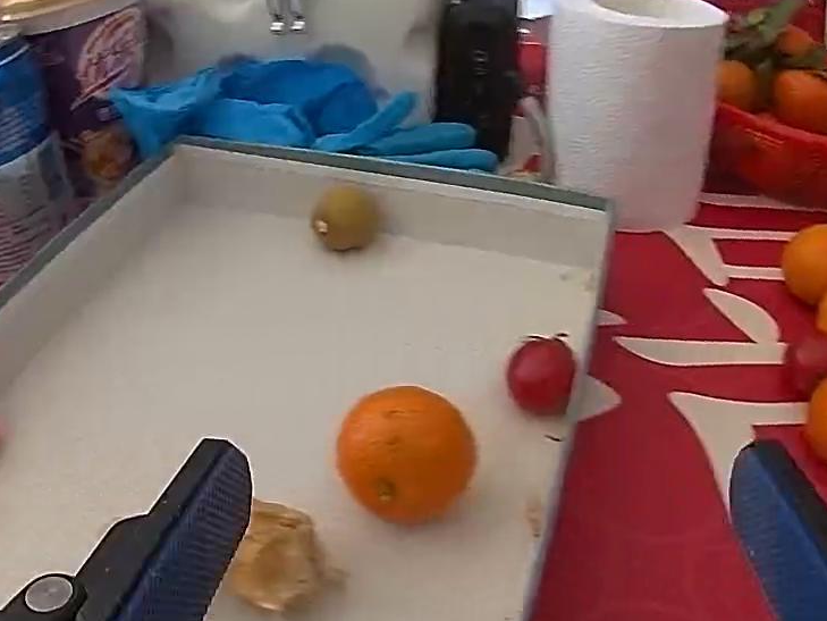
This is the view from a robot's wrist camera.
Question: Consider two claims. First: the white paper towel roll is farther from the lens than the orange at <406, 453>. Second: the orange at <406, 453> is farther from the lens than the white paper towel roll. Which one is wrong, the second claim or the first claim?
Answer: The second claim

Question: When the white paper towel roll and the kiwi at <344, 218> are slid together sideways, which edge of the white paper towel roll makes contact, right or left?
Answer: Left

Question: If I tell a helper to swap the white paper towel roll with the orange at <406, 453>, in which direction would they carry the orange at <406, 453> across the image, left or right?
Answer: Right

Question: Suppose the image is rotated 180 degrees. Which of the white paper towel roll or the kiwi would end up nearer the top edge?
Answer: The kiwi

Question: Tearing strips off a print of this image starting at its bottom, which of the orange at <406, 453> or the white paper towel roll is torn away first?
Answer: The orange

